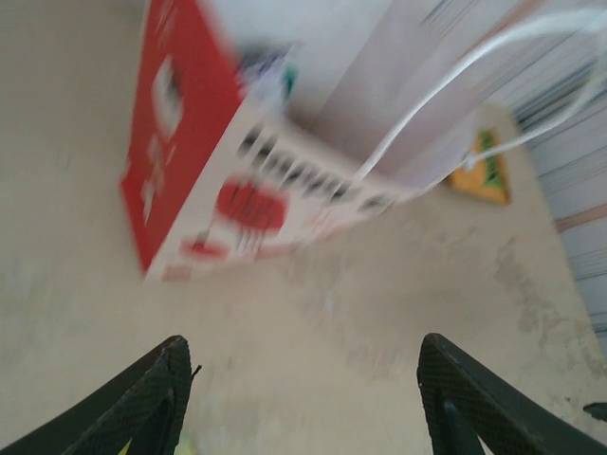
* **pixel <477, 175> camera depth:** 63.2 centimeters
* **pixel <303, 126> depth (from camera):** 41.0 centimeters
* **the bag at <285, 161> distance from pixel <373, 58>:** 16.9 centimeters
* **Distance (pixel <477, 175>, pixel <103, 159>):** 56.8 centimeters
